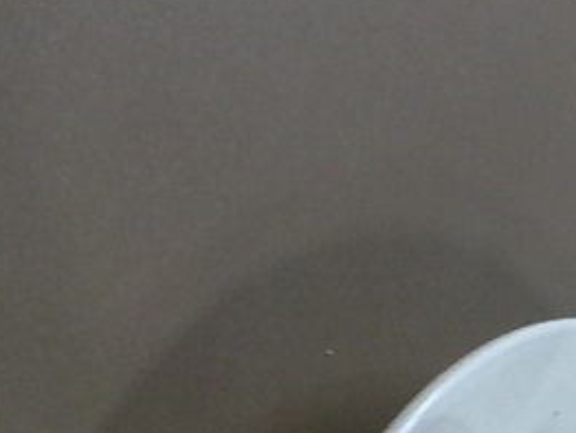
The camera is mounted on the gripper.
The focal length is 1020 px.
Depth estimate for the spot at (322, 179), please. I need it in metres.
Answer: 0.213
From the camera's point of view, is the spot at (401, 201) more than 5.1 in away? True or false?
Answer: True.
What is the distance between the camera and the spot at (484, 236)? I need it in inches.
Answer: 10.0
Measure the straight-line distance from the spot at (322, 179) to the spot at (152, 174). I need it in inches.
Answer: 1.7
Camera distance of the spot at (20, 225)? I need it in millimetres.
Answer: 161
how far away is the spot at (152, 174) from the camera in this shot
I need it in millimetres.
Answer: 181
